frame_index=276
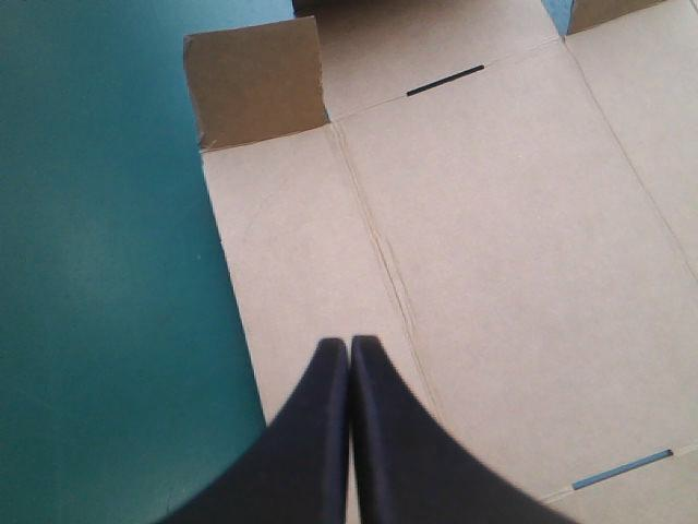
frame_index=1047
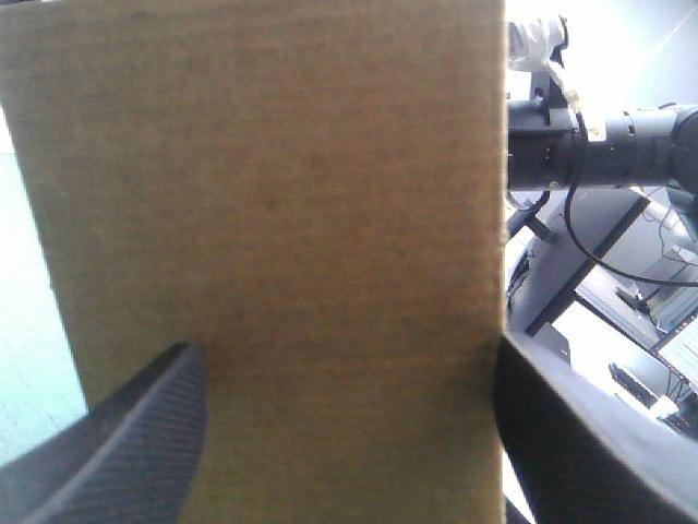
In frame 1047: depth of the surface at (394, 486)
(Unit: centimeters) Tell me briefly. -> I'd estimate 12.6 cm.
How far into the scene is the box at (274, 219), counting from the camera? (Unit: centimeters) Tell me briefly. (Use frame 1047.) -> About 10.9 cm.
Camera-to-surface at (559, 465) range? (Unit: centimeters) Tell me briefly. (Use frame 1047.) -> 8.9 cm or so.
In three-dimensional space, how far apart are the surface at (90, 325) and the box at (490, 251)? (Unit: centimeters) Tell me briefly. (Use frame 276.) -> That's roughly 27.3 cm.
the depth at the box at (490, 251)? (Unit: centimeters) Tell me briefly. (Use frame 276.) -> It's roughly 35.3 cm from the lens.
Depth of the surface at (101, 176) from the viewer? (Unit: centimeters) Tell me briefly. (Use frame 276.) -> Close to 40.3 cm.
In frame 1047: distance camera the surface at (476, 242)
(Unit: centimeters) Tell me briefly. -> The depth is 10.9 cm.
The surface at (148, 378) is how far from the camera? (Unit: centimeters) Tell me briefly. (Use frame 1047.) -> 9.7 cm from the camera.
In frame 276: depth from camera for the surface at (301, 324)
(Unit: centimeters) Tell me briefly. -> 35.1 cm from the camera.
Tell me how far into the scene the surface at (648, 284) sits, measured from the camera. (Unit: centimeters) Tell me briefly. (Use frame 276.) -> Approximately 33.6 cm.
